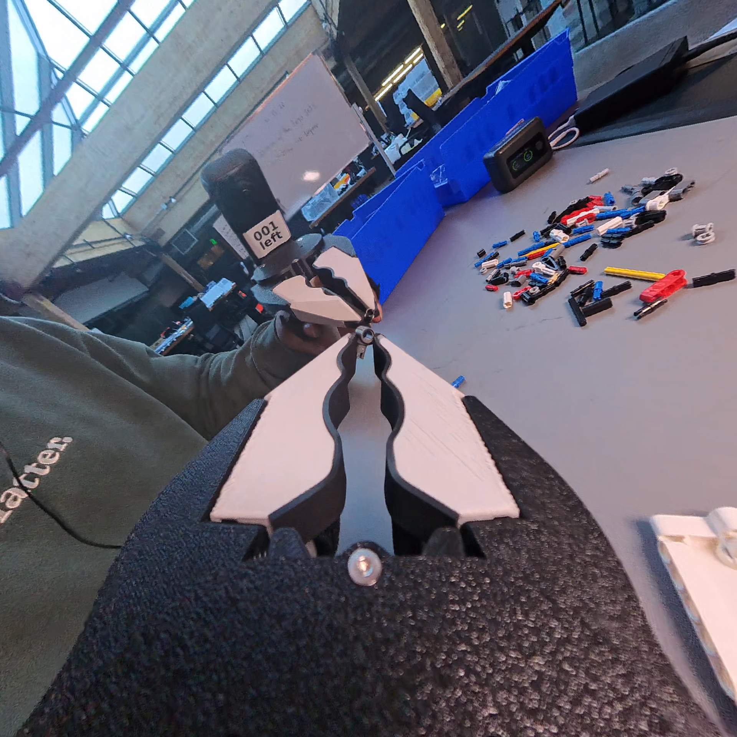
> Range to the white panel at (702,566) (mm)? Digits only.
103
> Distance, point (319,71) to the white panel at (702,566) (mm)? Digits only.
2796
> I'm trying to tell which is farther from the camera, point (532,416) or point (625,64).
point (625,64)
